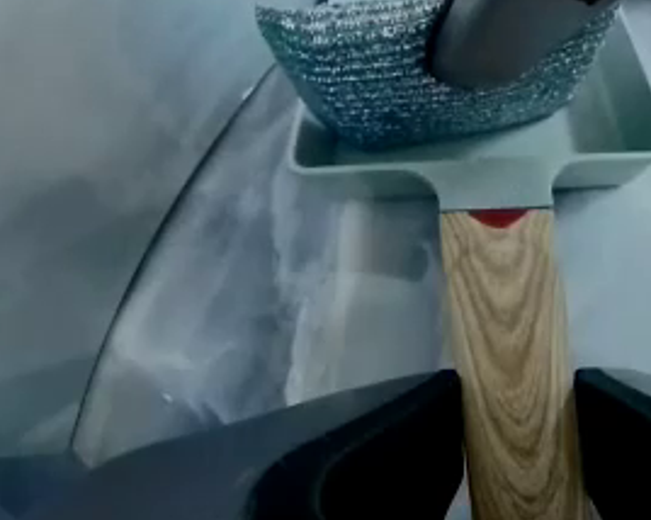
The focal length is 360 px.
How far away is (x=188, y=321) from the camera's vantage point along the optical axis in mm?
185

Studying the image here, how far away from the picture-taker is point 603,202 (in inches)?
5.08

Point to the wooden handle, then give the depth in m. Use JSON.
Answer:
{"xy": [506, 353], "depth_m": 0.093}

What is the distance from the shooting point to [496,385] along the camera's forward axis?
92mm

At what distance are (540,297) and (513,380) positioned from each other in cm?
2.5

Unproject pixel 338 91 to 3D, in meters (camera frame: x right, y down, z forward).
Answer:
(0.001, -0.053, 0.115)

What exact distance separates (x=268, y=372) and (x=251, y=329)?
2.0 centimetres

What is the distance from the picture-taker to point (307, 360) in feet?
0.53

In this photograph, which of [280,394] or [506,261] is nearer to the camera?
[506,261]

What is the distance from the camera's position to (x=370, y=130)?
13.4cm

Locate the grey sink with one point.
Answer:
(91, 183)

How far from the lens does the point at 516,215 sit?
0.11m

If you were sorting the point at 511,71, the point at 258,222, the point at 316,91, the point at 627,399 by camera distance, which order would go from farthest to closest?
the point at 258,222, the point at 316,91, the point at 511,71, the point at 627,399

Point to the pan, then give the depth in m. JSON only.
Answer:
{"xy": [610, 130], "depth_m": 0.133}

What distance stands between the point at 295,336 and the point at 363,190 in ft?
0.22

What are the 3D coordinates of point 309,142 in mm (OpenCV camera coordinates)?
(-9, -50, 161)

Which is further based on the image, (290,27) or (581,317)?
(581,317)

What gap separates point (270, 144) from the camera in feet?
0.66

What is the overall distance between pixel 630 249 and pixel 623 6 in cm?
18.7

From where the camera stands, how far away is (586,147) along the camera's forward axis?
0.454ft
